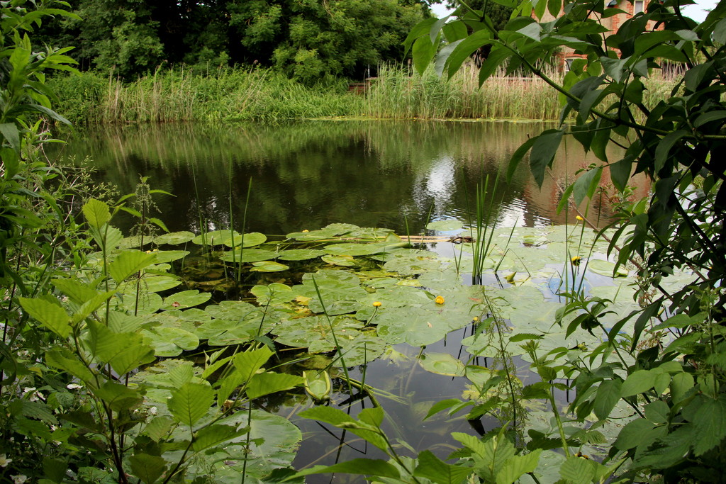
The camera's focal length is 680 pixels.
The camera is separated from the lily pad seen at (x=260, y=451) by 1.44 metres.
